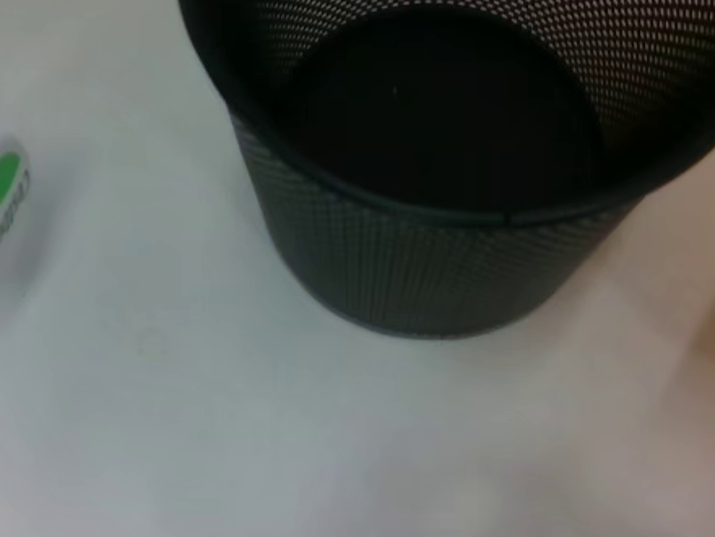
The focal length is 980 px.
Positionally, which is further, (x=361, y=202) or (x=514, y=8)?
(x=514, y=8)

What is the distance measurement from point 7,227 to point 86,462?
55 mm

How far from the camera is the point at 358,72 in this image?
231 mm

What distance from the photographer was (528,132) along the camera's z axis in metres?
0.228

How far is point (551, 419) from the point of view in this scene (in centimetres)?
21.9

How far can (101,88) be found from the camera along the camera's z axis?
0.238 meters

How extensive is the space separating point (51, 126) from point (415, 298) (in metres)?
0.111

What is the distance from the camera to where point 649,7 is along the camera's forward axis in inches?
7.11

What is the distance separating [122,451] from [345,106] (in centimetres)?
9.3

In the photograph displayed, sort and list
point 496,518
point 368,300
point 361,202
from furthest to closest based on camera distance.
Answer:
point 496,518 > point 368,300 > point 361,202

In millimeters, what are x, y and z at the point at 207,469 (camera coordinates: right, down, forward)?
(-33, 44, 216)

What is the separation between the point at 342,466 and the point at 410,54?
0.096 meters

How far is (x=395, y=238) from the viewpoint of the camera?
0.444 feet

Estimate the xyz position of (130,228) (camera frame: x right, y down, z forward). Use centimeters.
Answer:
(-5.3, -0.9, 22.9)

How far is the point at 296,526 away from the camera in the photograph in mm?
214

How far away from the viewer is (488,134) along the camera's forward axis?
0.228 m

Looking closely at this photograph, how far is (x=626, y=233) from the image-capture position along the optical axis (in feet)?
0.750

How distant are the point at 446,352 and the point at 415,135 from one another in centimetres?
5.0

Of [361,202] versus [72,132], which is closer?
[361,202]

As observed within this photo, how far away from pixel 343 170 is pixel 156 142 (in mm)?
47

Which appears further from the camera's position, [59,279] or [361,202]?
[59,279]

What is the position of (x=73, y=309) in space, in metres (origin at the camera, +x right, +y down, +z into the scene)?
(-0.065, 0.010, 0.225)

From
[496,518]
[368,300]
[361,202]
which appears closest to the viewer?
[361,202]
